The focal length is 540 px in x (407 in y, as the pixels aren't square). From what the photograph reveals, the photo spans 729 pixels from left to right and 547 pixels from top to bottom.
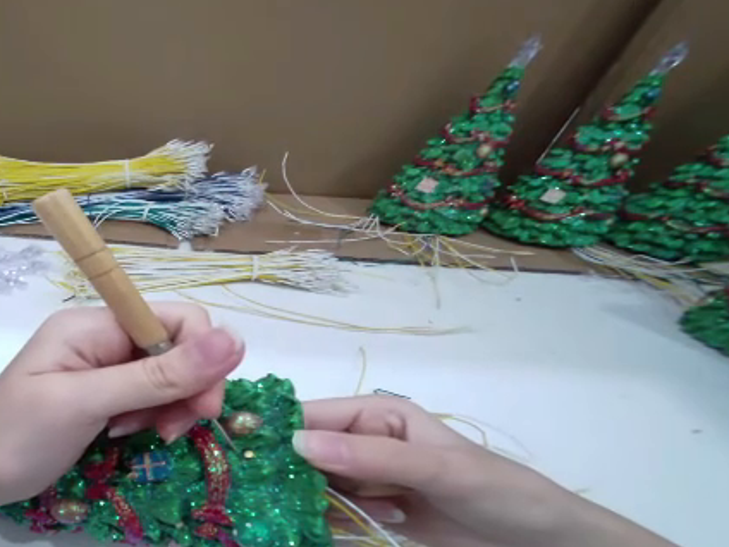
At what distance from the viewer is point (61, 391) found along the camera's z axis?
0.425ft

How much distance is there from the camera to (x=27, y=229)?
0.45 m

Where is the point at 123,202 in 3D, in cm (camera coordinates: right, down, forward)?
(-21.1, -9.7, 49.3)

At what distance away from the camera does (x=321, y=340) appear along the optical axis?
40.1 cm

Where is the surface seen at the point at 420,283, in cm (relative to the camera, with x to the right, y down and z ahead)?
(4.0, 1.2, 51.1)

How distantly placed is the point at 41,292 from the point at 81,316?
0.25 meters

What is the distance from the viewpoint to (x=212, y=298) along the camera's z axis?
414 millimetres

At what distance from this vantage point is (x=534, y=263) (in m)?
0.59

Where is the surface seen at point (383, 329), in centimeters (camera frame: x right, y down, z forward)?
(1.4, 5.3, 43.8)

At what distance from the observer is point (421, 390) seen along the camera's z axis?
0.37 m

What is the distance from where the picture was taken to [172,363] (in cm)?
15.2

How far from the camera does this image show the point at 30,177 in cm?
45.5

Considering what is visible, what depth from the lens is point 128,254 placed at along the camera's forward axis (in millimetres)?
424
